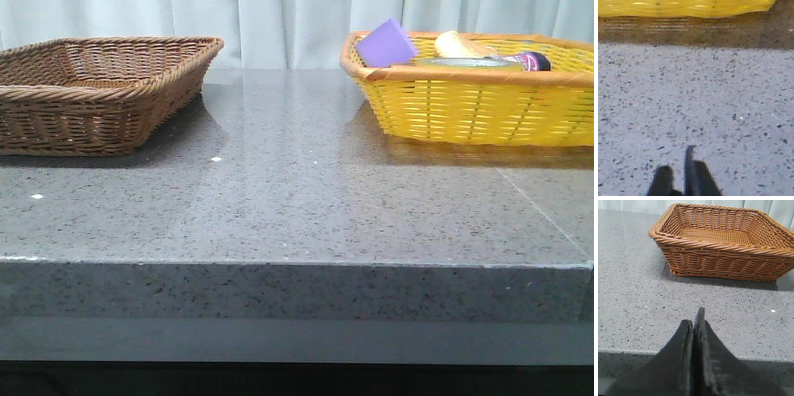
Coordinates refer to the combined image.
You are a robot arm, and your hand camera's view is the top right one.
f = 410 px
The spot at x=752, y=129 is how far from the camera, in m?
I'd say 0.218 m.
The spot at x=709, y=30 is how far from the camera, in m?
I'd say 0.308 m.
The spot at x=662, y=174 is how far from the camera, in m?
I'd say 0.106 m.
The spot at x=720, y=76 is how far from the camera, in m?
I'd say 0.258 m.
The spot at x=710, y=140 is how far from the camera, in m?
I'd say 0.212 m.
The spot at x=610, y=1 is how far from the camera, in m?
I'd say 0.289 m.
